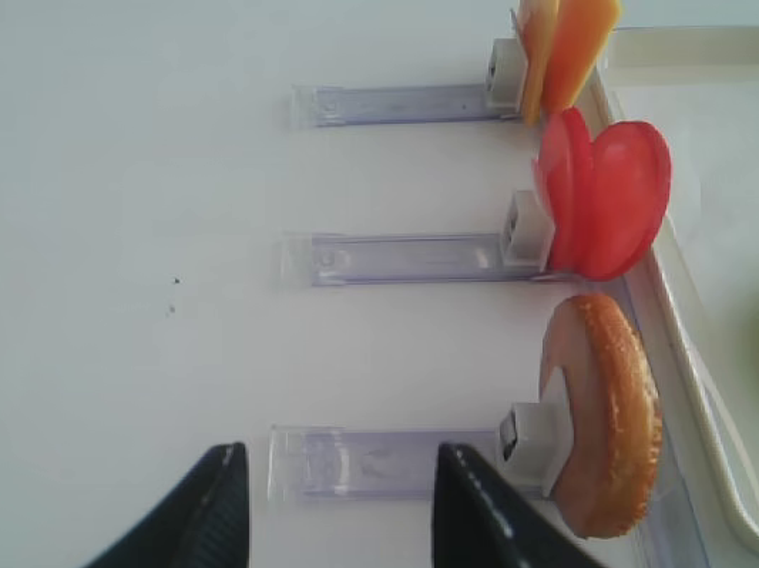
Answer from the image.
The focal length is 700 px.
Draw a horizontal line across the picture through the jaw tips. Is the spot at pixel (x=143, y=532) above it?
No.
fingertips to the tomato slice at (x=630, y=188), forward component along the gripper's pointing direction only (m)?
About 0.228 metres.
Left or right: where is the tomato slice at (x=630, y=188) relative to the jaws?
Right.
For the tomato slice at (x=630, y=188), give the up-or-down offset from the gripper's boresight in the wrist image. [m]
Up: 0.002 metres.
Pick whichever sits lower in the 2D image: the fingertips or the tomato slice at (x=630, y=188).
The fingertips.
